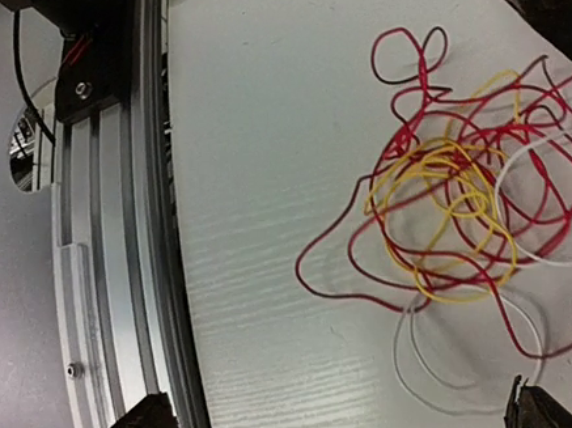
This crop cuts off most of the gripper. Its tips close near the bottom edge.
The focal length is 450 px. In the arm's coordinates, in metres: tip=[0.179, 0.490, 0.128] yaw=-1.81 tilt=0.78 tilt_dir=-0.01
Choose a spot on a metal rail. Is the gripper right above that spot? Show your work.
Metal rail: pixel (131, 206)
Going straight down, the gripper lands at: (398, 368)
Offset right in the picture ≈ -0.163 m
Offset up in the picture ≈ 0.094 m
Picture right, in the arm's axes = (cos(yaw), sin(yaw)) = (cos(-1.81), sin(-1.81)) = (-0.237, -0.972)
Picture up, in the arm's axes = (-sin(yaw), cos(yaw)) = (0.972, -0.237)
Move = offset right × picture right + offset up × picture up = -0.163 × (-0.237, -0.972) + 0.094 × (0.972, -0.237) = (0.130, 0.136) m
Goal = tip + move = (0.179, 0.490) + (0.130, 0.136) = (0.309, 0.626) m
Distance to move = √(0.130² + 0.136²) = 0.188 m
Lined up (within 0.02 m)? 0.188 ≥ 0.02, so no
